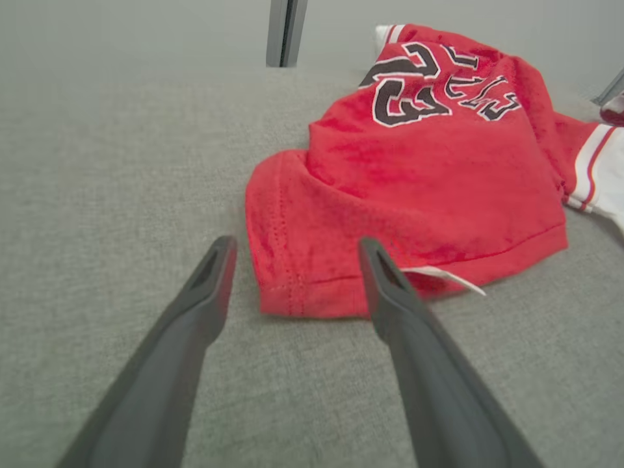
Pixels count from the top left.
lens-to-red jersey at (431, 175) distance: 17.9 cm
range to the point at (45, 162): 16.6 cm
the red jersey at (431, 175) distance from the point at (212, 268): 13.9 cm
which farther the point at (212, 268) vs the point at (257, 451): the point at (257, 451)
